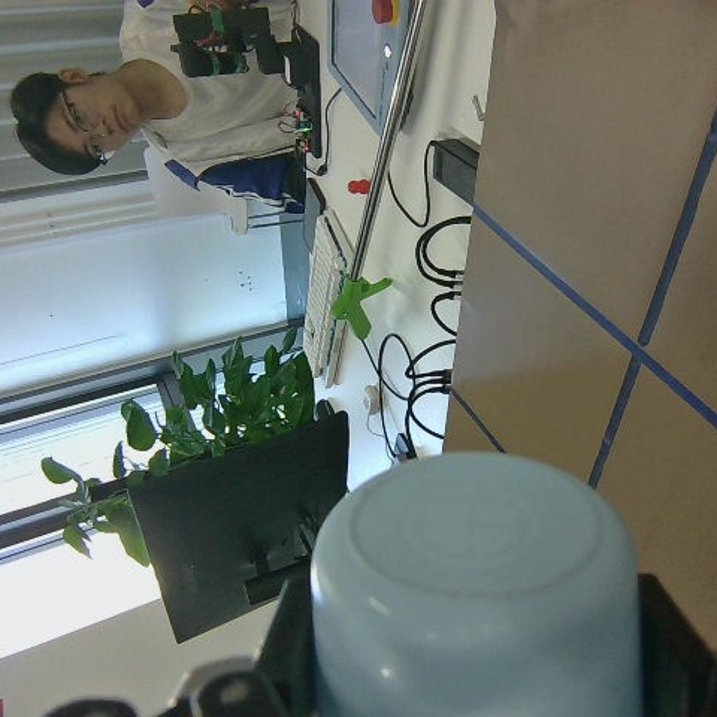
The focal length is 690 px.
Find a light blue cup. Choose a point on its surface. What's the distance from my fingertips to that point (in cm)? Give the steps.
Where the fingertips would meet: pixel (469, 608), depth ≈ 16.0 cm
Light blue cup: pixel (477, 574), depth ≈ 10.9 cm
Ahead = object depth − fingertip depth = 10.9 − 16.0 = -5.1 cm
Right of the fingertips ≈ -0.3 cm
Down from the fingertips ≈ -2.4 cm
Straight-line distance = √(ahead² + right² + down²) = √((-5.1)² + (-0.3)² + (-2.4)²) = 5.6 cm
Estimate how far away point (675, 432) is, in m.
0.511
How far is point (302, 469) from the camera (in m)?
1.042
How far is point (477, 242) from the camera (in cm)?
68.8
